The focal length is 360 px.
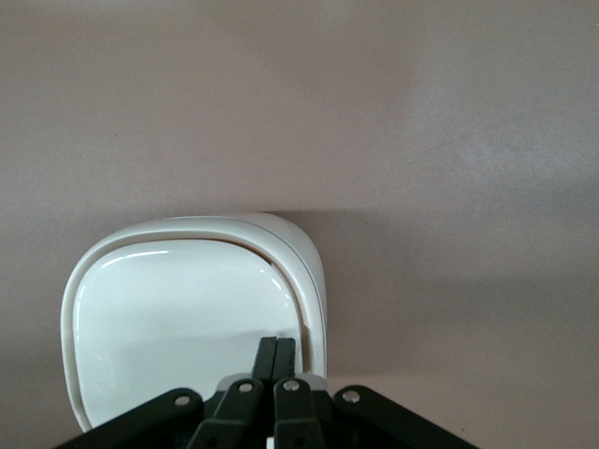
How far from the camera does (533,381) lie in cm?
28.8

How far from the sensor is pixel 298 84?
0.939 feet

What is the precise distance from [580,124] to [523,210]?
0.246ft

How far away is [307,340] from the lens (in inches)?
6.62

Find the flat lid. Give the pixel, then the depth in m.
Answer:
(173,323), 0.168 m

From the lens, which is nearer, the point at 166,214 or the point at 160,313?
the point at 160,313

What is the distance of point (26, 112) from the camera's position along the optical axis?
31.2cm

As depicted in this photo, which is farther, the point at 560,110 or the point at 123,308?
the point at 560,110

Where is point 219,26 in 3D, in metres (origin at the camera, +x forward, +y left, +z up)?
(0.288, 0.068, 0.160)

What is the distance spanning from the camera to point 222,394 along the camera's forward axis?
0.111 m

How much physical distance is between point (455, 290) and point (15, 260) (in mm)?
388

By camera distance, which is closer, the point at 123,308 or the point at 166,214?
the point at 123,308

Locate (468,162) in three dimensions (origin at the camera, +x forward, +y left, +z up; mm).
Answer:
(278, -128, 49)

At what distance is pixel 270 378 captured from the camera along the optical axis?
118 millimetres

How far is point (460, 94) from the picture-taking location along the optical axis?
0.274 metres

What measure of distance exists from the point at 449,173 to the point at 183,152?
0.216 m

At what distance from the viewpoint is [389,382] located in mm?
301

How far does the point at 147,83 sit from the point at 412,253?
0.259m
